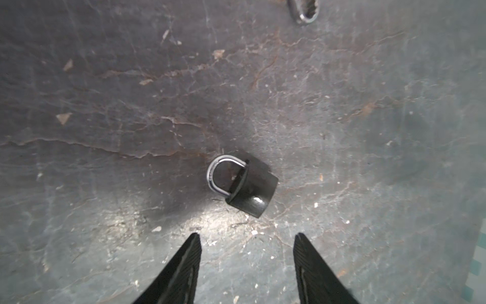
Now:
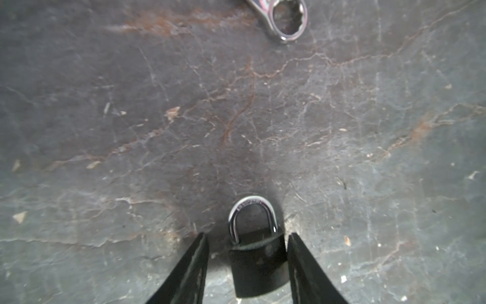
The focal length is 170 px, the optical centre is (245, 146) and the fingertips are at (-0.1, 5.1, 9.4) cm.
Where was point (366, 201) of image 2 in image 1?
[334, 150]
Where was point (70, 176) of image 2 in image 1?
[122, 88]
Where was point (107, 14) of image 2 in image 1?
out of view
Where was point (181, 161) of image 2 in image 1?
[219, 95]
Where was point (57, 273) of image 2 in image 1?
[94, 179]
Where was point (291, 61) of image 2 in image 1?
[303, 39]
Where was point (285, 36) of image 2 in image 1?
[304, 17]
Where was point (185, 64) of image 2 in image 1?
[233, 18]
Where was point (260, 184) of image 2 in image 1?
[273, 125]
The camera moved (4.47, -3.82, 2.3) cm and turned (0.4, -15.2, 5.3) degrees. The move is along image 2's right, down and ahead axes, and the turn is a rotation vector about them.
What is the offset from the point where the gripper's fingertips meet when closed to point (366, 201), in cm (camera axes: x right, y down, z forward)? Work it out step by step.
Same point in image 1: (334, 150)
Lens distortion: small
Without the rotation = (334, 150) rotated by (-0.4, 15.2, -5.3) degrees = (403, 140)
Shift in y = 140 - 201 = -61 px
Pixels from centre = 140 - 146 = -6 px
Depth = (focal length * move down - pixels from centre * move ahead) / shift = (170 * (-3.82) - (-6) * 2.3) / (-61) = (-649.4 - (-13.8)) / (-61) = -635.6 / (-61) = 10.4 cm
Right of the camera ~ 7.4 cm
Down from the camera ~ 3.1 cm
Offset = (right, down, depth) - fingertips = (7.4, 3.1, 10.4) - (-0.1, 5.1, 9.4) = (7.5, -2.0, 1.0) cm
Is that point where the fingertips would close? no
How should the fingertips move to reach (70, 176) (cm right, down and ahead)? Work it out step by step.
Same point in image 1: (122, 88)
Lens distortion: small
Without the rotation = (122, 88) rotated by (-0.4, 15.2, -5.3) degrees = (177, 105)
Shift in x = 177 - 70 = 107 px
Pixels from centre = 177 - 245 = -68 px
Depth = (focal length * move right - pixels from centre * move ahead) / shift = (170 * 4.47 - (-68) * 2.3) / 107 = (759.9 - (-156.4)) / 107 = 916.3 / 107 = 8.6 cm
Right of the camera = (x - centre x) * depth / focal length = (70 - 245) * 8.6 / 170 = -8.9 cm
Down from the camera = (y - centre y) * depth / focal length = (176 - 146) * 8.6 / 170 = 1.5 cm
Offset = (right, down, depth) - fingertips = (-8.9, 1.5, 8.6) - (-0.1, 5.1, 9.4) = (-8.8, -3.6, -0.8) cm
Is that point where the fingertips would close? no
